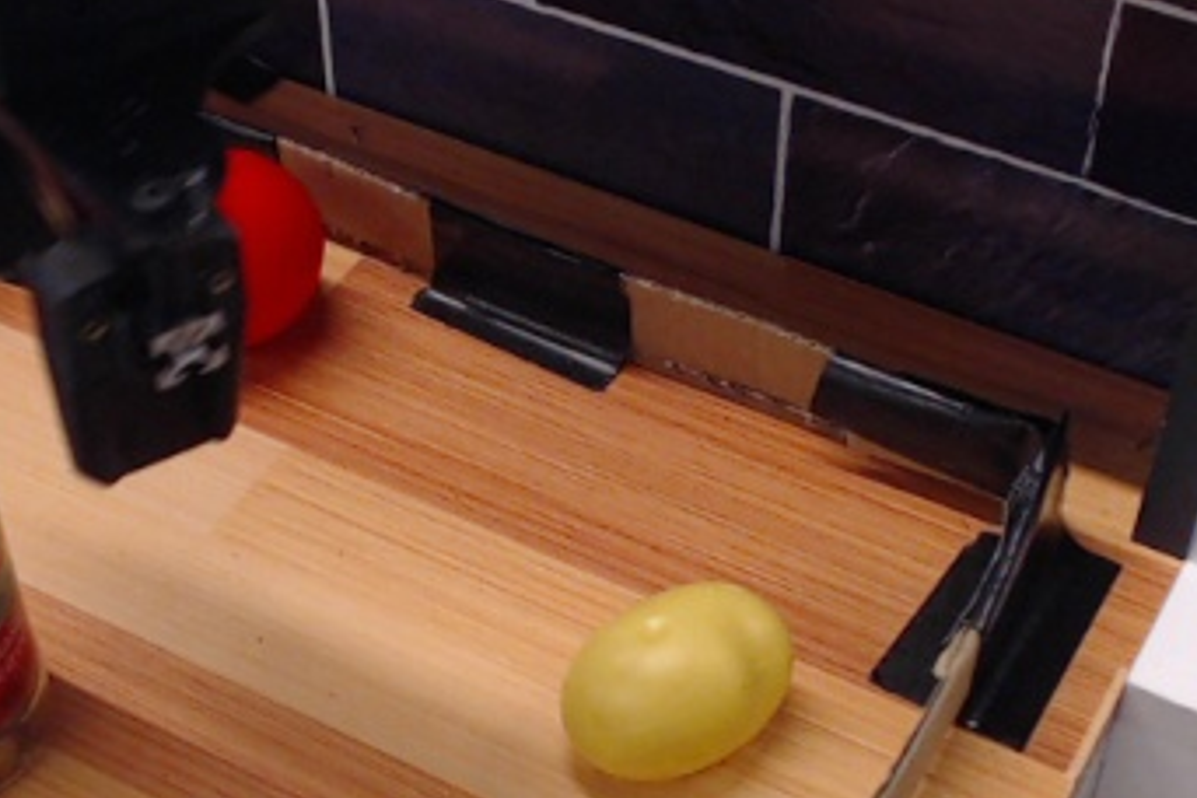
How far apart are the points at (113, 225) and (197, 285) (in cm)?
1.5
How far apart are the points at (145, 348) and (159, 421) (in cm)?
2.8
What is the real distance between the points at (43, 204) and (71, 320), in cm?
7.8
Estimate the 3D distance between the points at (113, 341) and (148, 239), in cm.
1.8
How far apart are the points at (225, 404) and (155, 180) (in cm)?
5.7
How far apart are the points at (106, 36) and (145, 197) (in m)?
0.032
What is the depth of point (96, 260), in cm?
30.3
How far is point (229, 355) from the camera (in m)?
0.330
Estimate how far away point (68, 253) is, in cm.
30.4
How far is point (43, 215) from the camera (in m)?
0.379
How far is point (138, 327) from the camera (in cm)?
31.1
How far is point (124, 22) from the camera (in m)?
0.308
